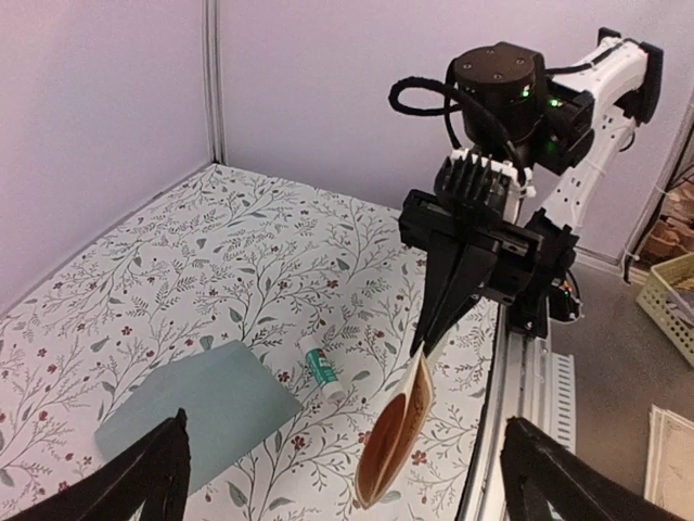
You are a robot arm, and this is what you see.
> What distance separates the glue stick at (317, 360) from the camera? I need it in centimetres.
around 42.5 cm
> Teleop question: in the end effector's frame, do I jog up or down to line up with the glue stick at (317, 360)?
down
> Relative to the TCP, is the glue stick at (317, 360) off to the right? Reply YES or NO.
NO
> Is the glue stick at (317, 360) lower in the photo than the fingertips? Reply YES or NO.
NO
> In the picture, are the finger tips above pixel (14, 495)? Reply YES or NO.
YES
